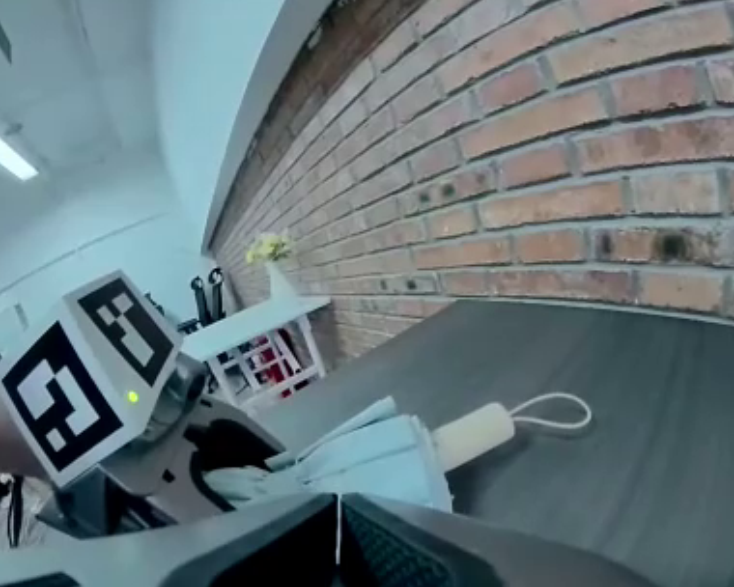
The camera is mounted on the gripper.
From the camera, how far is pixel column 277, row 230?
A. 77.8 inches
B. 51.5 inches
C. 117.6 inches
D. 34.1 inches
B. 51.5 inches
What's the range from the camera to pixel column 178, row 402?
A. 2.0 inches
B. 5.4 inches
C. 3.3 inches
B. 5.4 inches
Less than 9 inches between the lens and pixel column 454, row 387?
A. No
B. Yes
A. No
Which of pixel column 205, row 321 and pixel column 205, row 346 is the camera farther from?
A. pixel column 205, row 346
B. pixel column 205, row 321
B. pixel column 205, row 321
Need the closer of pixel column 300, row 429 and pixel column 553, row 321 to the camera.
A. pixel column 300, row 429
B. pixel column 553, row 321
A. pixel column 300, row 429
